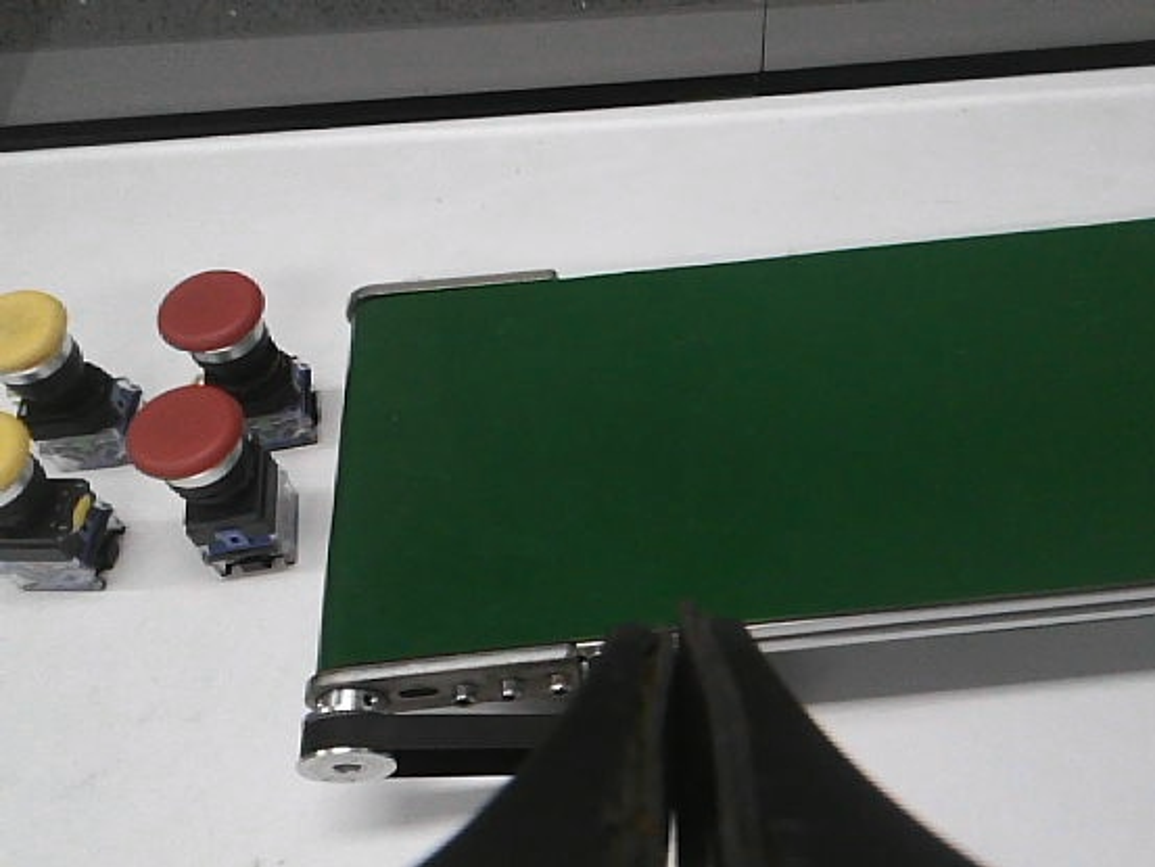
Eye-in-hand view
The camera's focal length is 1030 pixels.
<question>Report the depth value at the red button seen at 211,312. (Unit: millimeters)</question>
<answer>378 mm</answer>
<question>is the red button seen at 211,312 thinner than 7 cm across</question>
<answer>Yep</answer>
